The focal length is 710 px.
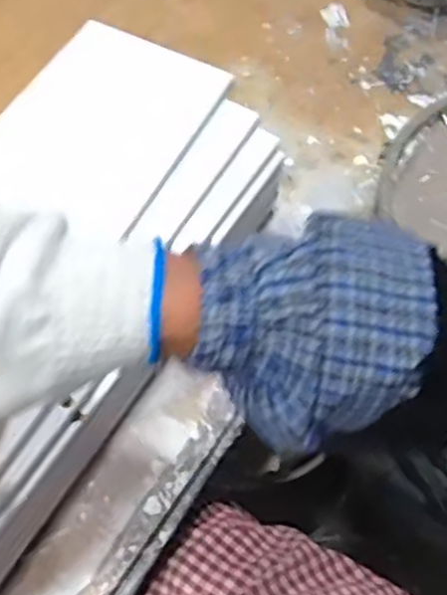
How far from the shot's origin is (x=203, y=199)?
0.550 meters

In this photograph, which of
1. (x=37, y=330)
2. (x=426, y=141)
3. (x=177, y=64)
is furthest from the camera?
(x=426, y=141)

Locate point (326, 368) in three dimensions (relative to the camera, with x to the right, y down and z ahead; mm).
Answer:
(44, 30, 317)

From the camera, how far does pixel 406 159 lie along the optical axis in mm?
706

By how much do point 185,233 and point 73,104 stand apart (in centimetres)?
13.8

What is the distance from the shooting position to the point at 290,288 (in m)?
0.303

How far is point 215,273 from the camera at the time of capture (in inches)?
12.20

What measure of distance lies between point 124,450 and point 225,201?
0.667 feet

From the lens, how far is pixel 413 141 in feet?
2.344

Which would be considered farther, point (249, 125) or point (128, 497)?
point (249, 125)

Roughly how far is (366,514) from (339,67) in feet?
2.470

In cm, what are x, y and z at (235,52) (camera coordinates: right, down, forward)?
(1.4, -27.4, 77.2)

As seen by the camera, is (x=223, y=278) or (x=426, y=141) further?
(x=426, y=141)

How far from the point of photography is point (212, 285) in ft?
1.006

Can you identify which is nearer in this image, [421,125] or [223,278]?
[223,278]

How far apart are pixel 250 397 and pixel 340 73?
20.72 inches

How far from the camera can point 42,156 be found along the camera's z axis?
0.532 meters

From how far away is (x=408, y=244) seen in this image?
33.9 cm

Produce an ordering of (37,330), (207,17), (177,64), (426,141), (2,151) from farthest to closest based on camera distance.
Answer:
(207,17)
(426,141)
(177,64)
(2,151)
(37,330)

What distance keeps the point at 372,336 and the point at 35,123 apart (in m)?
0.341

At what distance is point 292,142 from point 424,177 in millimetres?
131

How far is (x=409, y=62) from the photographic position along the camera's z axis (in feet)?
2.522

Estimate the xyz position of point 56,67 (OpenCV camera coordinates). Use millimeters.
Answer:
(-140, -193, 570)
